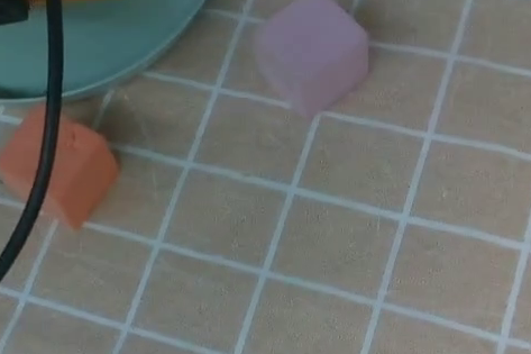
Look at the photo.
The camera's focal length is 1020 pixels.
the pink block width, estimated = 4.5 cm.
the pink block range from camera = 43.4 cm.
